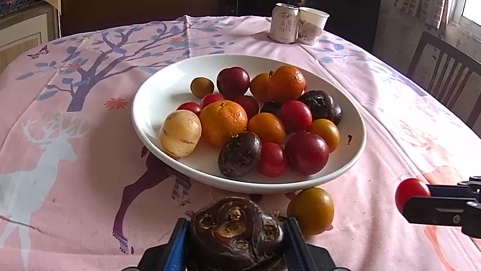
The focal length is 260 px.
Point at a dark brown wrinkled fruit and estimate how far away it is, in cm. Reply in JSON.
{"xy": [235, 242], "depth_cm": 10.1}
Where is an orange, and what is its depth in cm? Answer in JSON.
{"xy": [264, 125], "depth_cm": 23.9}
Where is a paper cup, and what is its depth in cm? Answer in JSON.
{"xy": [311, 19], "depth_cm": 53.1}
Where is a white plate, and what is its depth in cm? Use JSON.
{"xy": [165, 90], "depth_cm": 30.6}
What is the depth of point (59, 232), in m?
0.175
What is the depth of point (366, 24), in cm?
134.6
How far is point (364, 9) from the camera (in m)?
1.284
